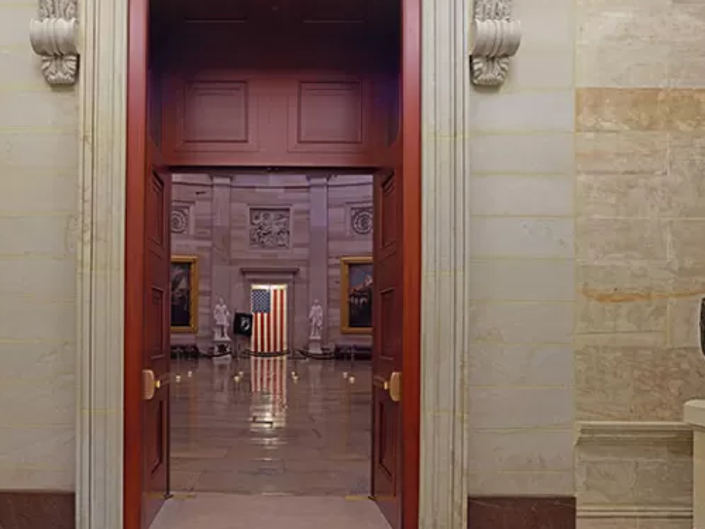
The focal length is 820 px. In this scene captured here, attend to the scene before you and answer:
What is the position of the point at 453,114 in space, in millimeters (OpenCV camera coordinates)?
(562, -845, 4665)

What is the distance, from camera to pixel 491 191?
4711mm

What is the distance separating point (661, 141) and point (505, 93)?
0.93 m

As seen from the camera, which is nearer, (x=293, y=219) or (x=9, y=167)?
(x=9, y=167)

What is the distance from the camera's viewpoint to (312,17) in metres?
5.52

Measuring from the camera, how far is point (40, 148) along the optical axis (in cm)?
455

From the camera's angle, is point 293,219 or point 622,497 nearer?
point 622,497

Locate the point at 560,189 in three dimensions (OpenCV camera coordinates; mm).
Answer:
(1171, -425, 4735)

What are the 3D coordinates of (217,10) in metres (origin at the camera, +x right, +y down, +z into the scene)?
(-0.91, -1.70, 5.42)

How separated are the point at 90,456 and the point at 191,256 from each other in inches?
733

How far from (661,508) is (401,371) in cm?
164

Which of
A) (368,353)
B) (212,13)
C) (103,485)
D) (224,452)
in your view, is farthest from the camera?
(368,353)

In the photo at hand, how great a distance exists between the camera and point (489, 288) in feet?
15.4

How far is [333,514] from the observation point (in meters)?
5.22

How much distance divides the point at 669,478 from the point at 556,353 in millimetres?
954

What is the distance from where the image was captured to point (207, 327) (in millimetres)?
22729

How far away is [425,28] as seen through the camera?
470cm

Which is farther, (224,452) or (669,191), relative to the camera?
(224,452)

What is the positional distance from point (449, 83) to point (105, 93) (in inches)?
76.8

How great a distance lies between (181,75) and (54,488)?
286 centimetres

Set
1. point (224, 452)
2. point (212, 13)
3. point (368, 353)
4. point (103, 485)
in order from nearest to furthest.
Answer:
1. point (103, 485)
2. point (212, 13)
3. point (224, 452)
4. point (368, 353)

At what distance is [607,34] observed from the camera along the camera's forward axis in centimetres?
478

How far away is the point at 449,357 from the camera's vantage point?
4620 mm
